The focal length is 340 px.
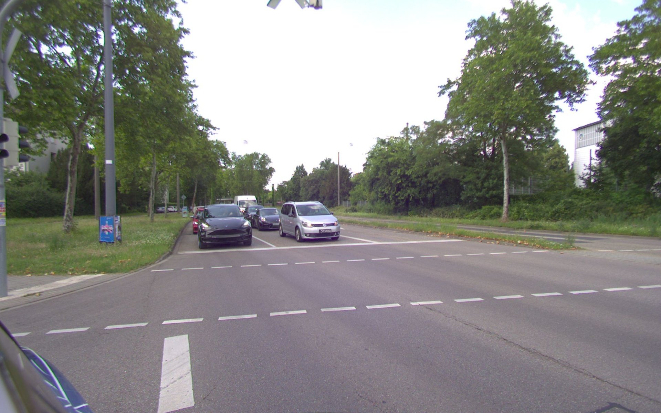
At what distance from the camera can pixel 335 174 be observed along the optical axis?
6874 centimetres

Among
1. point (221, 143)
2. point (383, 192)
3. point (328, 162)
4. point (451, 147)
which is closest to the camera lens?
point (451, 147)

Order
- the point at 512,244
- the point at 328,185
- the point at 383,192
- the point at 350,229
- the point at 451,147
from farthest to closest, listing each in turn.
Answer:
the point at 328,185
the point at 383,192
the point at 451,147
the point at 350,229
the point at 512,244

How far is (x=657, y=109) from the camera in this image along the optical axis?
16482 mm

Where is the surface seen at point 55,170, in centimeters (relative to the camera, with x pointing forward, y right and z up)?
(4402, -3463, 432)

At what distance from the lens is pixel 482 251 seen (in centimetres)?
1022

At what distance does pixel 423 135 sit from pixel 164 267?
2650 centimetres

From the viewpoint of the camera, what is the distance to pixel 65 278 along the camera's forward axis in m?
7.72

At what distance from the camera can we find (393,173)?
35.9m

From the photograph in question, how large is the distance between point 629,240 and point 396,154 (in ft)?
78.1

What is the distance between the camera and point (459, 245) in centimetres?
1169

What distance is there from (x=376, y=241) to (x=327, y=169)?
64578mm

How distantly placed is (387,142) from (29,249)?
103 ft

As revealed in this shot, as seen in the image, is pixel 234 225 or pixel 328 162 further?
pixel 328 162

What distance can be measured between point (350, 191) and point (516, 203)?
3989 cm

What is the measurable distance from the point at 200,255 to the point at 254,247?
91.0 inches

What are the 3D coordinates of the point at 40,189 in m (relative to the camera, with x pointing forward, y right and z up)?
(38.11, -31.59, 1.75)

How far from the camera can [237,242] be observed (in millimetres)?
12431

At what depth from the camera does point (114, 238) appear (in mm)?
11844

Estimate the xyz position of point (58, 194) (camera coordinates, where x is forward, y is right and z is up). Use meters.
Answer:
(43.56, -33.88, 1.27)

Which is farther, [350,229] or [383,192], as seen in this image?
[383,192]

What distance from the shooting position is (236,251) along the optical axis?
11.8 meters

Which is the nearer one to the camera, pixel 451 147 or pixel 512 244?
pixel 512 244
